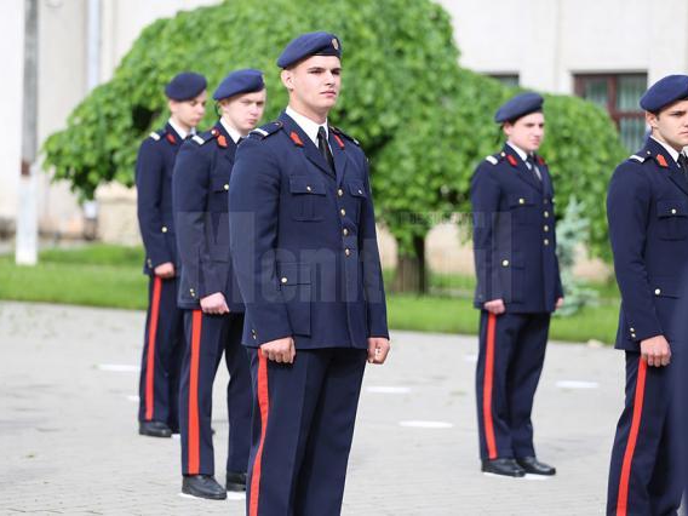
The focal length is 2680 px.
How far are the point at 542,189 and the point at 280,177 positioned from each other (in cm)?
535

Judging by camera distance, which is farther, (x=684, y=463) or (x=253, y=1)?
(x=253, y=1)

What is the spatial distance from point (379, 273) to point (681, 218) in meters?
1.69

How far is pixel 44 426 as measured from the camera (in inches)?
587

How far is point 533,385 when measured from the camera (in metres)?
13.4

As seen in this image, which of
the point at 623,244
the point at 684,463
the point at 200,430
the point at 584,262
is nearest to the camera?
the point at 684,463

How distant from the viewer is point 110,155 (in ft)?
112

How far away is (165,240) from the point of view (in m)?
14.2

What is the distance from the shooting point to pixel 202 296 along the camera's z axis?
11818 mm

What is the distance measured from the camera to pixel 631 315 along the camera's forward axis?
9.78 meters

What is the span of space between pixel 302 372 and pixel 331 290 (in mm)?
286

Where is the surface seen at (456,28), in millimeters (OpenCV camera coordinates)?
(1848, -3786, 44232)

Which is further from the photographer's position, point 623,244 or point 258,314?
point 623,244

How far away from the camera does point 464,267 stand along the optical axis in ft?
133

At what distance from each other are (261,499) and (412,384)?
1137 cm

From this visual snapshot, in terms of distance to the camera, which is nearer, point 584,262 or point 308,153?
point 308,153

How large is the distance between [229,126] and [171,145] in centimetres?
222

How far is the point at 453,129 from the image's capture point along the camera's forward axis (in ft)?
108

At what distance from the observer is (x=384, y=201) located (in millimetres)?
32587

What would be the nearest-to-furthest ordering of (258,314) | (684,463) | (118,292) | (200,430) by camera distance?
1. (684,463)
2. (258,314)
3. (200,430)
4. (118,292)

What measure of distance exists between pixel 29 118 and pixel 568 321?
1604cm

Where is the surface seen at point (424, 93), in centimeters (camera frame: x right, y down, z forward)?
(101, -205, 3351)

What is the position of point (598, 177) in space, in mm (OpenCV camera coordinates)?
(3204, -1012, 33695)
